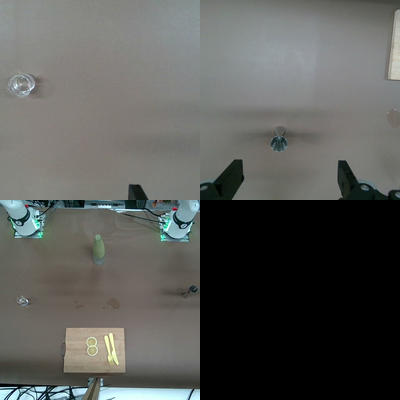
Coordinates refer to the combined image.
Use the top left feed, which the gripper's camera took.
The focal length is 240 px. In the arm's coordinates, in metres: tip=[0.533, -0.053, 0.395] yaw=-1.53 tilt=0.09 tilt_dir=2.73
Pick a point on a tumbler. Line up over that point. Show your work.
Tumbler: at (21, 86)
Going straight down, the gripper lands at: (77, 95)
Offset right in the image ≈ -0.131 m
Offset up in the image ≈ 0.022 m
Image right, in the arm's axes = (cos(yaw), sin(yaw)) = (cos(-1.53), sin(-1.53)) = (0.041, -0.999)
Image up, in the arm's axes = (-sin(yaw), cos(yaw)) = (0.999, 0.041)
Move = offset right · image right + offset up · image up = -0.131 · (0.041, -0.999) + 0.022 · (0.999, 0.041) = (0.017, 0.132) m
Goal = tip + move = (0.533, -0.053) + (0.017, 0.132) = (0.550, 0.079) m
Length of the move = √(0.017² + 0.132²) = 0.133 m
Lined up to begin with (within 0.02 m)? 0.133 ≥ 0.02, so no
